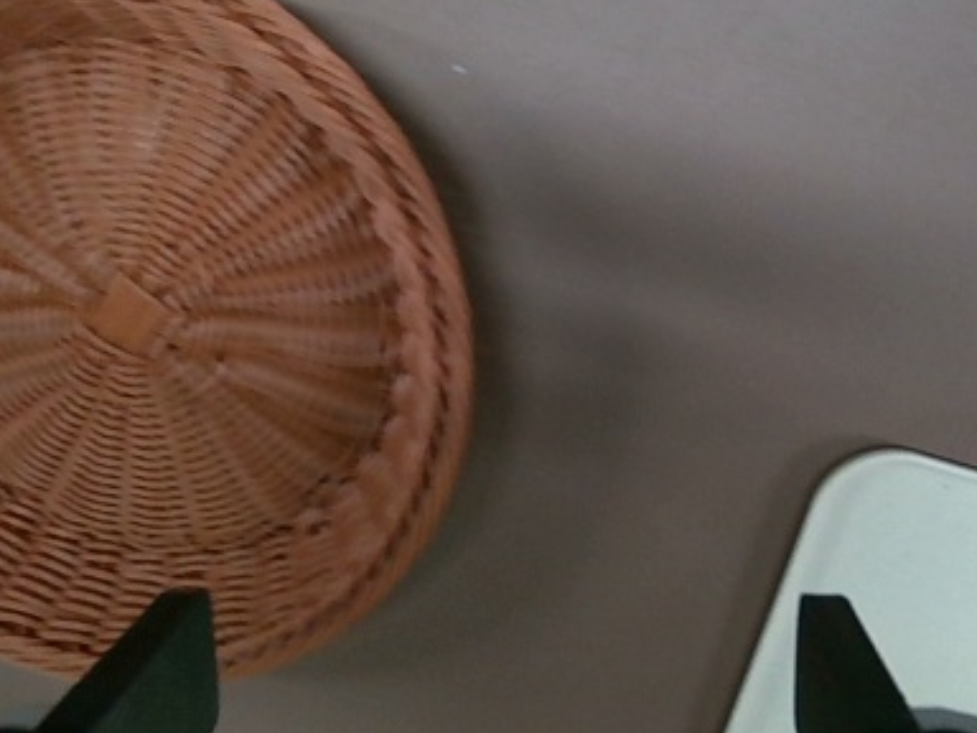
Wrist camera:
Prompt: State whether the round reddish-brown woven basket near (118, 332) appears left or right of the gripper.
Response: left

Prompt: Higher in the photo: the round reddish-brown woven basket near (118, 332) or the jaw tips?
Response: the round reddish-brown woven basket near (118, 332)

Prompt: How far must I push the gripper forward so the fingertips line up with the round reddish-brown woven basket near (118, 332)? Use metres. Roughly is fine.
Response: 0.24

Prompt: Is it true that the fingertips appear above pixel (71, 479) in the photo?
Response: no

